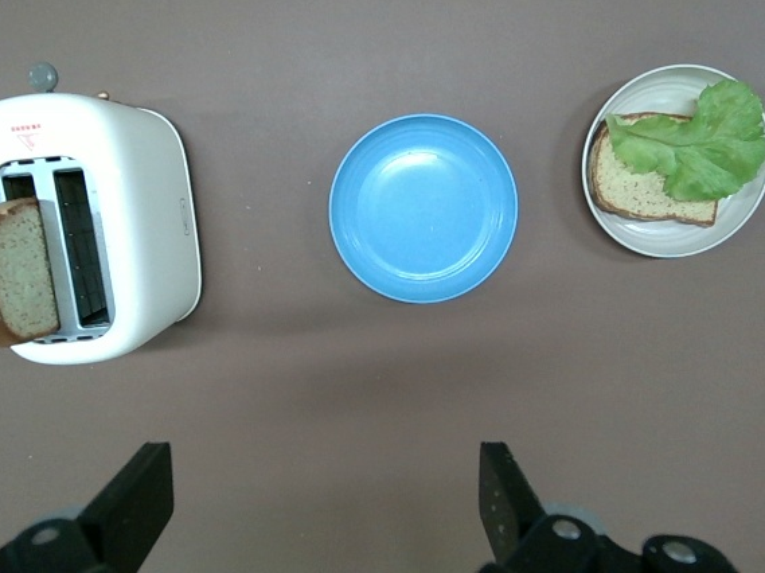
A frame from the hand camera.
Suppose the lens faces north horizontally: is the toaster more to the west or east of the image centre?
west
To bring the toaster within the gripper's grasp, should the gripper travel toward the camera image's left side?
yes
